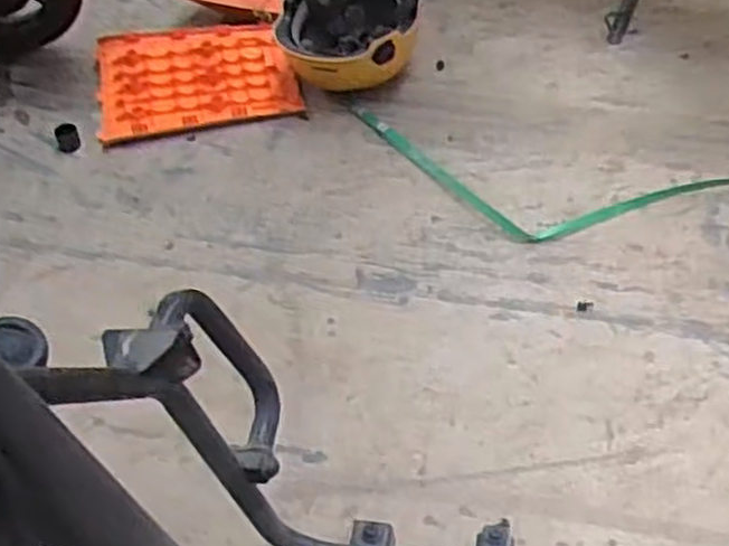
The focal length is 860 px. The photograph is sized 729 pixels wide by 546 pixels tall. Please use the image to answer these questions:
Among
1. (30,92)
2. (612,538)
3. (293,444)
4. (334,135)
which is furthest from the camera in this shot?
(30,92)

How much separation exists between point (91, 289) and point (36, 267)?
0.103m

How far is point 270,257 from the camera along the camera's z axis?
48.23 inches

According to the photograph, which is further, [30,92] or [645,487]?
[30,92]

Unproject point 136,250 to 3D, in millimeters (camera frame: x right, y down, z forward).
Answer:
(-323, -33, 1246)

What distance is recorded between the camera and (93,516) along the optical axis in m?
0.439

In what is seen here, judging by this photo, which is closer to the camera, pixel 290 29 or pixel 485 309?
pixel 485 309

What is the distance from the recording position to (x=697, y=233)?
124.9 centimetres

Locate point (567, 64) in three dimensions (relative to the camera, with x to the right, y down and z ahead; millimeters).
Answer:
(366, -376, 1547)

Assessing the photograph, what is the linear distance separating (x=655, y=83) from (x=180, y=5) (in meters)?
0.870

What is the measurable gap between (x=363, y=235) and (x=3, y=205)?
20.67 inches

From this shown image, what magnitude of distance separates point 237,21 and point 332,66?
0.270 m

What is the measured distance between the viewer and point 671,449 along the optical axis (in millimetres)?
1002

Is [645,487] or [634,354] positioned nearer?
[645,487]

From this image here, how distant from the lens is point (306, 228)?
1.262 meters

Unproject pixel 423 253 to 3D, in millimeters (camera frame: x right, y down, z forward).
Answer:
(84, -28, 1231)

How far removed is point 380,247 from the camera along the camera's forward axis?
48.82 inches

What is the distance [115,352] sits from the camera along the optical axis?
52.7cm

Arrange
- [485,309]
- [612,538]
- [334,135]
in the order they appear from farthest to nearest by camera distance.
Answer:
[334,135] → [485,309] → [612,538]

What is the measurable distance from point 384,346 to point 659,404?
35.1cm

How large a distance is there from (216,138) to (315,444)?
60.9 centimetres

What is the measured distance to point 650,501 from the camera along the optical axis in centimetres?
95.4

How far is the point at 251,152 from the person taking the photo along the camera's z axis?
54.60 inches
